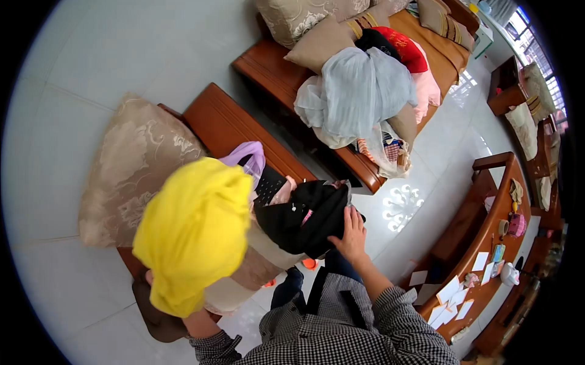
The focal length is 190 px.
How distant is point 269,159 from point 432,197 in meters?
1.181

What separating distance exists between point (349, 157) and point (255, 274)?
2.122 ft

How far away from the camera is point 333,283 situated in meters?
0.506

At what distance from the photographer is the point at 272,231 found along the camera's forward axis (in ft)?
1.830

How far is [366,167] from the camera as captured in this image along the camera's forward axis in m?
0.564

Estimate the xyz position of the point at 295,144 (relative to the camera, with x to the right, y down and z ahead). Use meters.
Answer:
(0.060, -0.213, 1.259)

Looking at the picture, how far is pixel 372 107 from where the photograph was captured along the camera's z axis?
1.536 feet

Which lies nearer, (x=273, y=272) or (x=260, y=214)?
(x=260, y=214)

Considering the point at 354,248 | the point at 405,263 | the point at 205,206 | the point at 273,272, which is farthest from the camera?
the point at 405,263

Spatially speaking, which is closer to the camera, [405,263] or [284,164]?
[284,164]

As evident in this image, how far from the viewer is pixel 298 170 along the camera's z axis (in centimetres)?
58.6

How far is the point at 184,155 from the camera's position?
0.599 metres

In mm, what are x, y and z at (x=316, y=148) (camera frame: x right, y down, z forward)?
(155, -140, 946)

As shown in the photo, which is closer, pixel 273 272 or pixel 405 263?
pixel 273 272

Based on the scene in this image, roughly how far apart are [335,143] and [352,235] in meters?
0.270

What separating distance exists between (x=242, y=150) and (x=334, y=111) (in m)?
0.295

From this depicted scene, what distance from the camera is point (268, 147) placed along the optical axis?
1.997 feet

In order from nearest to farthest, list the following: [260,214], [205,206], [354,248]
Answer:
[205,206] → [354,248] → [260,214]

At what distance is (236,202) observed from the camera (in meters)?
0.360

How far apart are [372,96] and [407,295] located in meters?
0.515

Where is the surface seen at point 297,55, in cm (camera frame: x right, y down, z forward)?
(3.2, -35.6, 47.2)

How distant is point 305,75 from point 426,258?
54.41 inches

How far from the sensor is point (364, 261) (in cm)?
40.2
